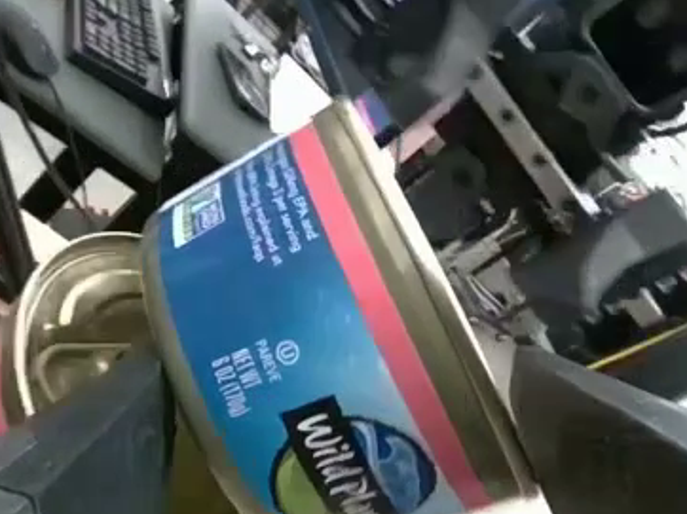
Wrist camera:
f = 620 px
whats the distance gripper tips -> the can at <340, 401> It's 0.019m.
